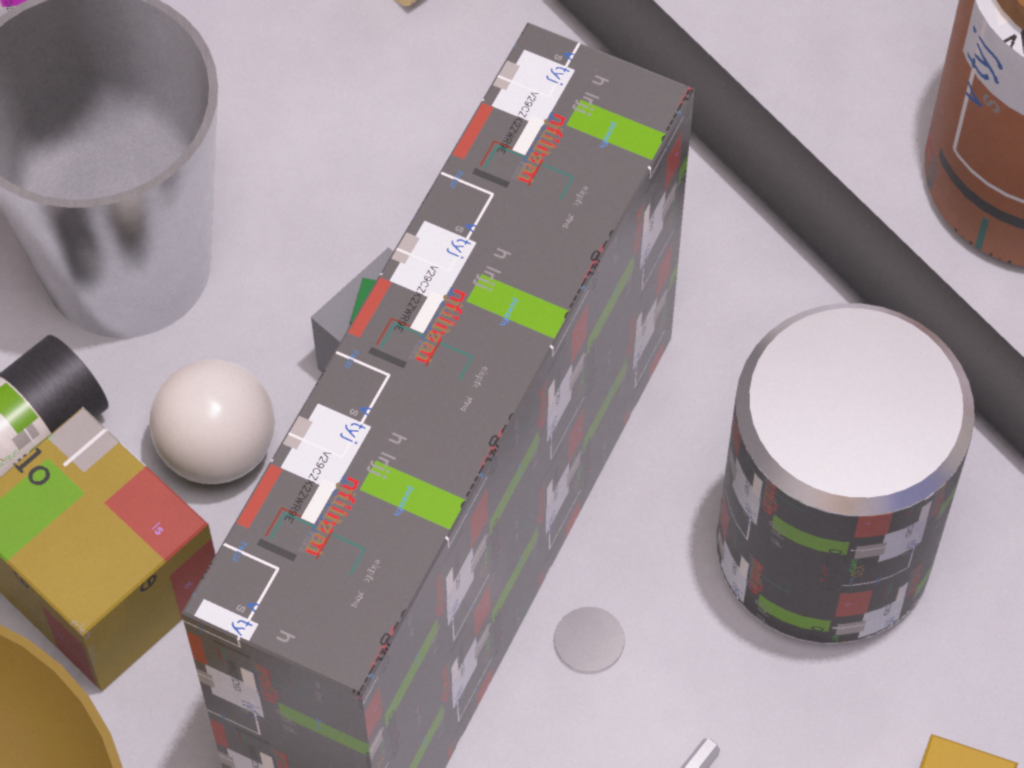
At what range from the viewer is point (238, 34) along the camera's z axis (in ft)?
3.578

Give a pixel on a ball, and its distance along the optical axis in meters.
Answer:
(212, 421), 0.969 meters

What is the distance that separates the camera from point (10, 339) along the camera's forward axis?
40.55 inches

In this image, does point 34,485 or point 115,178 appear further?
point 115,178

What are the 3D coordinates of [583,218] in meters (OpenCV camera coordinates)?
(0.021, -0.049, 0.864)

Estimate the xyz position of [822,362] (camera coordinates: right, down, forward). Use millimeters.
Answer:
(97, -7, 900)

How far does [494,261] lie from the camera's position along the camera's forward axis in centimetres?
85.8

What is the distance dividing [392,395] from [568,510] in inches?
6.03

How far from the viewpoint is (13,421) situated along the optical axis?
979 millimetres

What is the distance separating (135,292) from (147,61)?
0.079 m

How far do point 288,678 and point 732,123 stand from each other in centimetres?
32.4

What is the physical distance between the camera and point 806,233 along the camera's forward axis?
1.030 m

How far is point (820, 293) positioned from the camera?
1037 mm

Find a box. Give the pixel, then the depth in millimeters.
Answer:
(453, 426), 832 millimeters

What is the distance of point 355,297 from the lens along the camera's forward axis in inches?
39.12

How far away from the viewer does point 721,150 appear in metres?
1.047

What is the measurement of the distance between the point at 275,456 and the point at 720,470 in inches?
8.89

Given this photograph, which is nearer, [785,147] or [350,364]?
[350,364]

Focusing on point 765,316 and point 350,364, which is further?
point 765,316
